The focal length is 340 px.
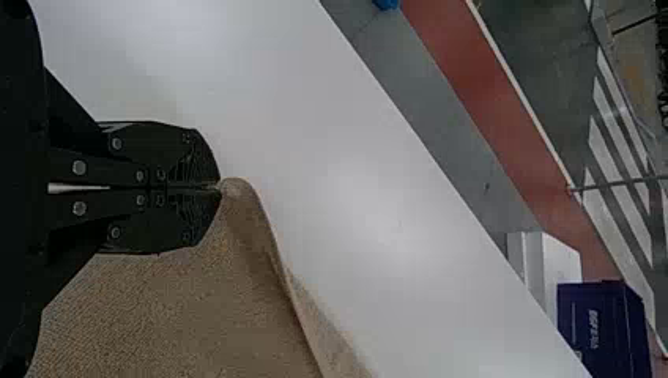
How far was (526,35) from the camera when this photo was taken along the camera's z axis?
3.28m

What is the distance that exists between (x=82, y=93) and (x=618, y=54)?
7.66 metres

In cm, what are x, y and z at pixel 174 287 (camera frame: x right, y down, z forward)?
(-11.4, 7.1, 24.1)

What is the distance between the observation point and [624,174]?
4.53 m

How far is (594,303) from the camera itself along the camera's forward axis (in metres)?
1.85

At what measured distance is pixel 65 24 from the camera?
9.05 inches

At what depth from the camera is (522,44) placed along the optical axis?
10.241 feet

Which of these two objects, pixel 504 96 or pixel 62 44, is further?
pixel 504 96

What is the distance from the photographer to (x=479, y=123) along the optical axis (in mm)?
2314

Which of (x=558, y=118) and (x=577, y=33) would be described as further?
(x=577, y=33)

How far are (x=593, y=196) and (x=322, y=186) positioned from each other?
13.809 feet

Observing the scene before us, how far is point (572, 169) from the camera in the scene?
10.917ft

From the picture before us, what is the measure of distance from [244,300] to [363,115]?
0.23 metres

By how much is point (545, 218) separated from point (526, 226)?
37.5 centimetres

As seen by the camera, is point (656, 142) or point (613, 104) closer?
point (613, 104)

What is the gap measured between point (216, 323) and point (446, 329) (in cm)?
28.9

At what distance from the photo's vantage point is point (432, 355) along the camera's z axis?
39.6cm

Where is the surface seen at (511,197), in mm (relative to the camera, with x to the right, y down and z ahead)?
(1246, 72, 2391)

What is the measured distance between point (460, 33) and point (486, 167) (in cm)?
98.6

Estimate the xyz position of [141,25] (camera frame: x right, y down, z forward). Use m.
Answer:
(-0.149, -0.125, 0.260)

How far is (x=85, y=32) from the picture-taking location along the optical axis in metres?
0.24

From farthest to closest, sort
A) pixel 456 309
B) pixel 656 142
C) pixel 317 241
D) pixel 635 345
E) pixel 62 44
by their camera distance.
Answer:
pixel 656 142 > pixel 635 345 > pixel 456 309 > pixel 317 241 > pixel 62 44

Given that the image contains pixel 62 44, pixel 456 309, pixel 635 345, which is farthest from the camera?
pixel 635 345
